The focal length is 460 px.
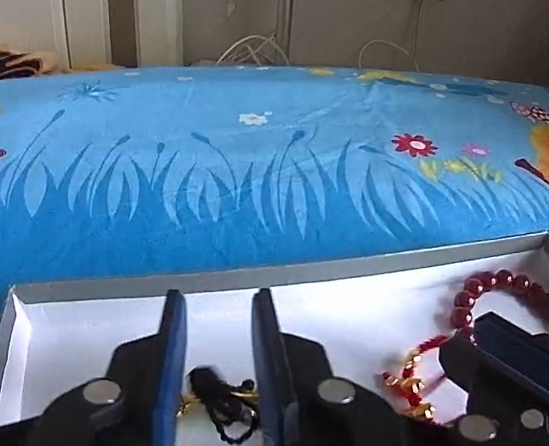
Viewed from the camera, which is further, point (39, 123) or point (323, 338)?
point (39, 123)

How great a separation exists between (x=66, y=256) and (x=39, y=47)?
647 millimetres

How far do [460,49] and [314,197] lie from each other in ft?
1.992

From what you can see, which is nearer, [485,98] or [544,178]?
[544,178]

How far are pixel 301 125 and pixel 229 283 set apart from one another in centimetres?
18.2

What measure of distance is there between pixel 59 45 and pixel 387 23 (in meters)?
0.570

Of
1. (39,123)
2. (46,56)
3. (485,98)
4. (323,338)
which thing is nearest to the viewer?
(323,338)

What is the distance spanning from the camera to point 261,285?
20.8 cm

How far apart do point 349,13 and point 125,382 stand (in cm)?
73.9

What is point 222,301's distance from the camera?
205mm

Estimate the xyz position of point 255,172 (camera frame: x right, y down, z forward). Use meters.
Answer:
(-0.012, -0.033, 0.302)

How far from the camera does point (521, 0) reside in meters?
0.655

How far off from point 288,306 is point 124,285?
75mm

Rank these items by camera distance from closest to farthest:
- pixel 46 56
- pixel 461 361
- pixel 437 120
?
pixel 461 361
pixel 437 120
pixel 46 56

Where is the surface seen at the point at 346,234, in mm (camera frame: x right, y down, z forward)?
(42, 7, 268)

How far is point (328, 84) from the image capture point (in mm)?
396

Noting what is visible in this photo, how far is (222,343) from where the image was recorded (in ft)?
0.645

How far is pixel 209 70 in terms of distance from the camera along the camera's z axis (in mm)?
396

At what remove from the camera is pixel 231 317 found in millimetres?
204

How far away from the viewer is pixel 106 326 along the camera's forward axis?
0.626 ft

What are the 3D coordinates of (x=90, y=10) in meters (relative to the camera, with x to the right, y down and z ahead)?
(-0.299, -0.351, 0.660)

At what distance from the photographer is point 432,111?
1.282ft

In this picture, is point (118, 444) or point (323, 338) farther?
point (323, 338)
